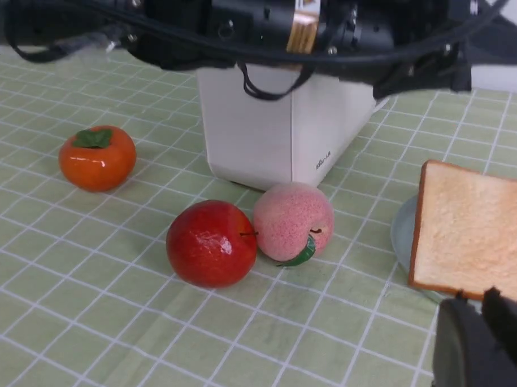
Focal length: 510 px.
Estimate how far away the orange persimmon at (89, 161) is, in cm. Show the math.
Real size ≈ 8.6 cm
Opposite edges: (61, 170), (135, 148)
Size in the image = √((135 - 61)² + (170 - 148)²) = 77 px
Distance from the camera = focal length · real size / size in the image = 510 · 8.6 / 77 = 57.0 cm
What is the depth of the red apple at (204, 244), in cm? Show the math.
Real size ≈ 8.1 cm
Opposite edges: (166, 244), (256, 244)
Size in the image = 256 - 166 = 90 px
Distance from the camera = focal length · real size / size in the image = 510 · 8.1 / 90 = 45.9 cm
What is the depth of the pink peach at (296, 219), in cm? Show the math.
Real size ≈ 7.6 cm
Opposite edges: (254, 228), (333, 212)
Size in the image = √((333 - 254)² + (228 - 212)²) = 81 px
Distance from the camera = focal length · real size / size in the image = 510 · 7.6 / 81 = 47.9 cm
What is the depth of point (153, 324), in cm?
46.0
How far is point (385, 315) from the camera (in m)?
0.448
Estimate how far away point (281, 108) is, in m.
0.484
